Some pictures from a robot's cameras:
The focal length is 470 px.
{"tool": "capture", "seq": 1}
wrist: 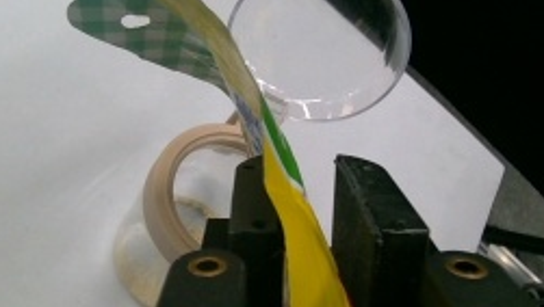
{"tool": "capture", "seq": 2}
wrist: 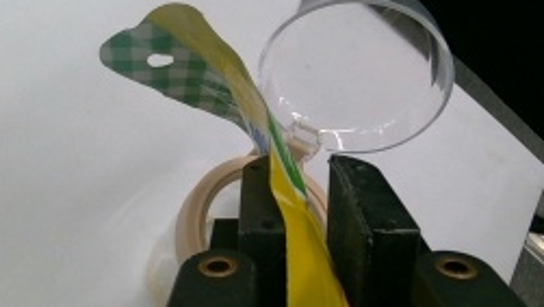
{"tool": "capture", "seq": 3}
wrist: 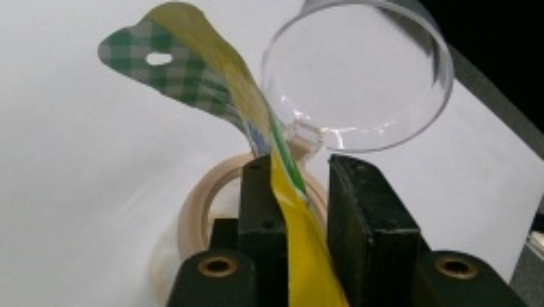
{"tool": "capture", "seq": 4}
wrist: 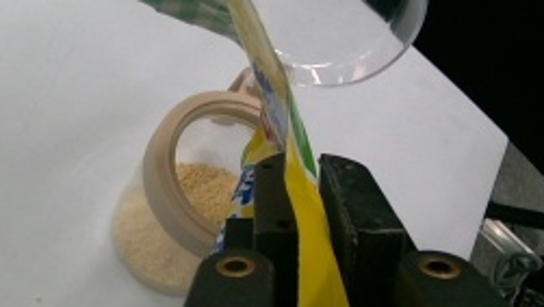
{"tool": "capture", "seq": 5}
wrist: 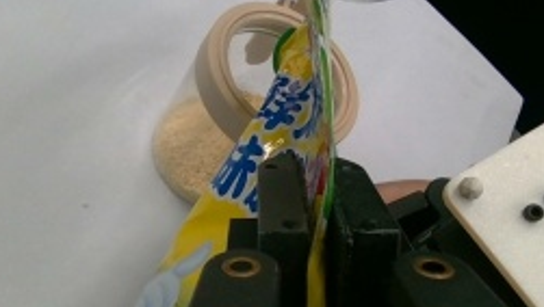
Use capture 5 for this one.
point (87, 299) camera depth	8.8 in
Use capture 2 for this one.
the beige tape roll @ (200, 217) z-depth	8.0 in
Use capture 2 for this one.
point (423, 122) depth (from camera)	8.1 in
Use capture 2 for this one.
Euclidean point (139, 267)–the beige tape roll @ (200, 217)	3.7 in
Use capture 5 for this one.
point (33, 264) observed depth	8.6 in
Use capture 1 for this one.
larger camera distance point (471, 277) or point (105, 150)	point (105, 150)
